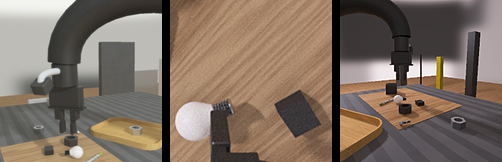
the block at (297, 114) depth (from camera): 22.2 centimeters
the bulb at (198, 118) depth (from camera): 19.5 centimeters
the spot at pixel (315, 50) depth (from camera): 21.4 centimeters
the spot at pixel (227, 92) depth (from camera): 22.0 centimeters
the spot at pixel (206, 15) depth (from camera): 19.0 centimeters
